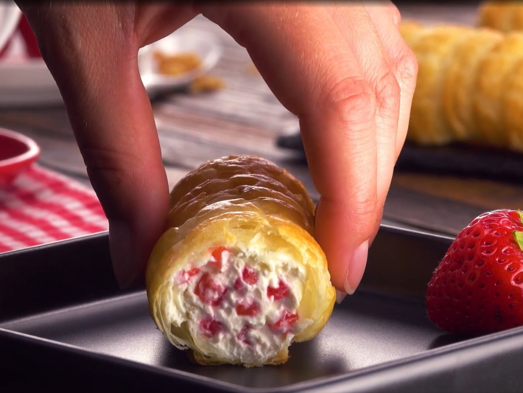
**Question:** For my lab report, what is the width of the pastry roll located at (238, 264) in cm?
**Answer:** 4.9

